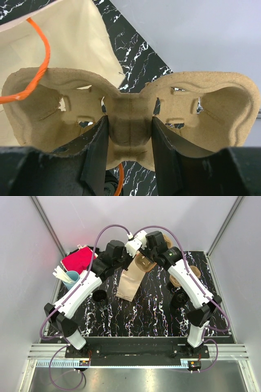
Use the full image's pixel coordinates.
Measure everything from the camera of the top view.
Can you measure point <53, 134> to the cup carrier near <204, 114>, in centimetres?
Just about 15.6 centimetres.

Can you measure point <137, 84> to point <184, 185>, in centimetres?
Just about 49.6 centimetres.

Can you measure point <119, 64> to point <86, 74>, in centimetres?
Just about 39.7 centimetres.

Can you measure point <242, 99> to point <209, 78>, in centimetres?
Just about 3.8 centimetres.

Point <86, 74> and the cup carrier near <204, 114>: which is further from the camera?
Looks like the cup carrier near <204, 114>.

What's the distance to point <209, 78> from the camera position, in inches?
Approximately 4.5 inches.

